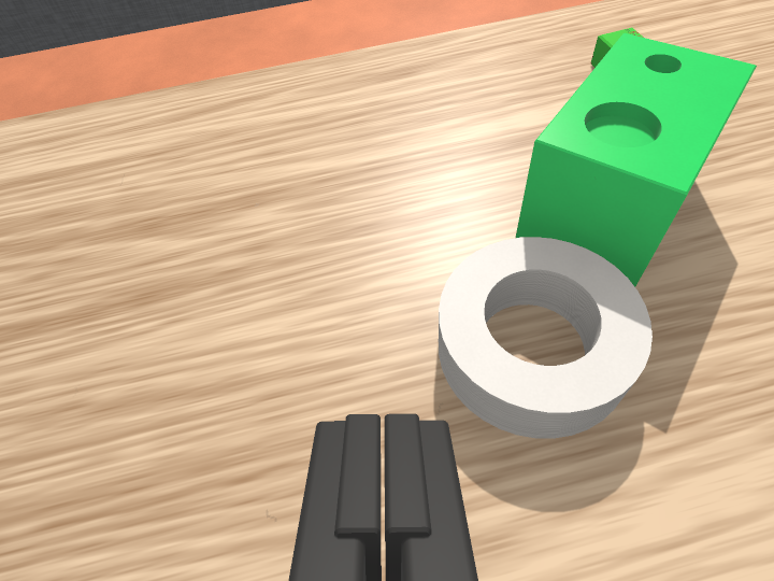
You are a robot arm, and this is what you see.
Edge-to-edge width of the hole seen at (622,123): 0.021m
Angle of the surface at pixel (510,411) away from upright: 0°
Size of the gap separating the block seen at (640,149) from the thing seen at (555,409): 0.005m
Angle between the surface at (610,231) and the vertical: 0°
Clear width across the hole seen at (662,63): 0.011m
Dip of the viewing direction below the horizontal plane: 54°
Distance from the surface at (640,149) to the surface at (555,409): 0.075m
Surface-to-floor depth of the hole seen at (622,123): 0.005m
